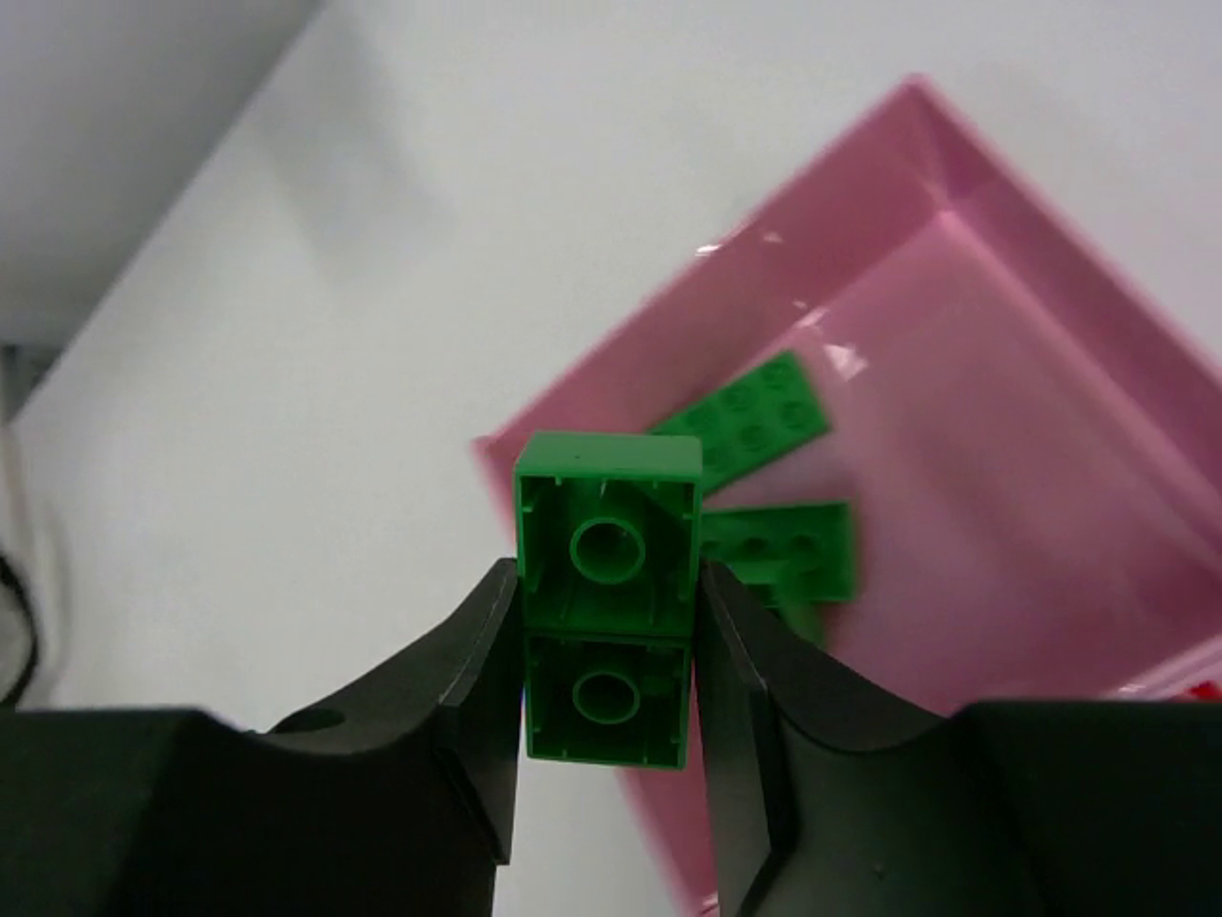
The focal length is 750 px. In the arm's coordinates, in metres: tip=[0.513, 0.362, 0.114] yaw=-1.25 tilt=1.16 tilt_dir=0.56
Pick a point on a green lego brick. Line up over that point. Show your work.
Green lego brick: at (757, 419)
Where the gripper would land: (610, 576)
Gap right in the picture ≈ -0.004 m
Gap up in the picture ≈ 0.065 m
Picture right, in the arm's axes = (cos(yaw), sin(yaw)) = (cos(-1.25), sin(-1.25)) = (0.315, -0.949)
Picture up, in the arm's axes = (-sin(yaw), cos(yaw)) = (0.949, 0.315)
Move = gap right × picture right + gap up × picture up = -0.004 × (0.315, -0.949) + 0.065 × (0.949, 0.315) = (0.060, 0.024) m
Target = tip + move = (0.513, 0.362) + (0.060, 0.024) = (0.573, 0.386) m
Distance to move = √(0.060² + 0.024²) = 0.065 m
Lined up before the move (within 0.02 m)? 0.065 ≥ 0.02, so no
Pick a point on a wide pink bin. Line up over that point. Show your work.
Wide pink bin: at (1024, 447)
Where the gripper would land: (610, 576)
Gap right in the picture ≈ 0.077 m
Gap up in the picture ≈ 0.046 m
Picture right, in the arm's axes = (cos(yaw), sin(yaw)) = (cos(-1.25), sin(-1.25)) = (0.315, -0.949)
Picture up, in the arm's axes = (-sin(yaw), cos(yaw)) = (0.949, 0.315)
Move = gap right × picture right + gap up × picture up = 0.077 × (0.315, -0.949) + 0.046 × (0.949, 0.315) = (0.068, -0.059) m
Target = tip + move = (0.513, 0.362) + (0.068, -0.059) = (0.581, 0.303) m
Distance to move = √(0.068² + (-0.059)²) = 0.090 m
Lined up before the move (within 0.02 m)? 0.090 ≥ 0.02, so no
